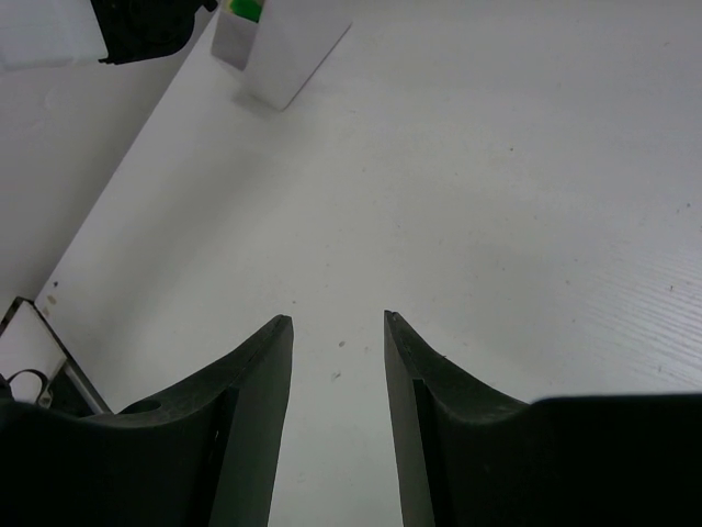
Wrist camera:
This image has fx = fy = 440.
How far from the camera would you say point x=470, y=288 is (cm)?
Answer:
The depth is 33.5 centimetres.
Is point x=411, y=272 set back farther from the camera than point x=17, y=307?
Answer:
No
Point x=678, y=182 is less than 18 centimetres from camera, true?
Answer:
No
Could you check which is nearer to the camera, point x=474, y=265 or point x=110, y=66?
Answer:
Pretty sure it's point x=474, y=265.
